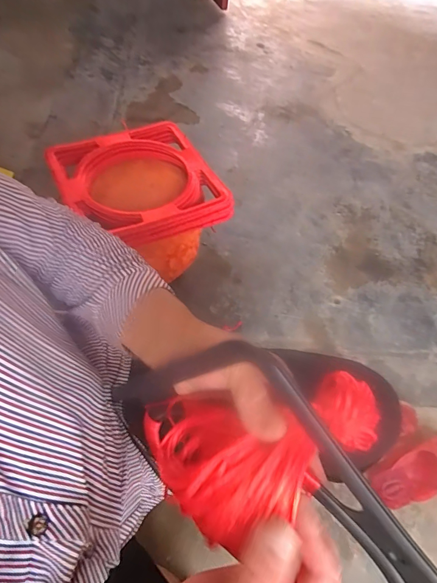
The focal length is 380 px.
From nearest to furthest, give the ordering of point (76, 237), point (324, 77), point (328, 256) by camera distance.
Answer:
point (76, 237) < point (328, 256) < point (324, 77)

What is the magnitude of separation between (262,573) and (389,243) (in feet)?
3.86

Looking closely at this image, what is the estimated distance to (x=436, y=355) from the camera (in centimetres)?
98.6

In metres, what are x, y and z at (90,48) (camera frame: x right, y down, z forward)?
(-0.566, -1.074, 1.660)

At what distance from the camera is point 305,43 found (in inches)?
78.17

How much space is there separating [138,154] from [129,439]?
715 mm

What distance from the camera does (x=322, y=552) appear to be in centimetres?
21.0

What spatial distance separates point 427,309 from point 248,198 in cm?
65.7

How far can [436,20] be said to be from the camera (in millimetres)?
2168

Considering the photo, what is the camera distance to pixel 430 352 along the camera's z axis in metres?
0.99

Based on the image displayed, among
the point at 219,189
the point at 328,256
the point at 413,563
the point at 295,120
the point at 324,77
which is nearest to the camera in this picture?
the point at 413,563

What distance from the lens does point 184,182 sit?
3.007 ft

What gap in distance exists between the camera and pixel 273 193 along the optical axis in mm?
1297

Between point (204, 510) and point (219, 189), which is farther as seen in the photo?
point (219, 189)

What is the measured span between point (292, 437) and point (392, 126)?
1.71 metres

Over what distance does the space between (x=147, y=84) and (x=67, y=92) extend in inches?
14.96

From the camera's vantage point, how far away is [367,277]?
112.3 cm

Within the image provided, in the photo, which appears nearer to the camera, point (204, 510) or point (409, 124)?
point (204, 510)

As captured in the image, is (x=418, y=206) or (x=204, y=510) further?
(x=418, y=206)

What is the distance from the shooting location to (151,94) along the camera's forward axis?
5.363 feet

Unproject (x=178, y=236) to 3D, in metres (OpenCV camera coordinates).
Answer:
(-0.088, -0.121, 0.826)

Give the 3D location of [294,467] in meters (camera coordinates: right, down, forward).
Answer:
(0.044, 0.101, 0.217)

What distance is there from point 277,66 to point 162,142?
1.28 meters
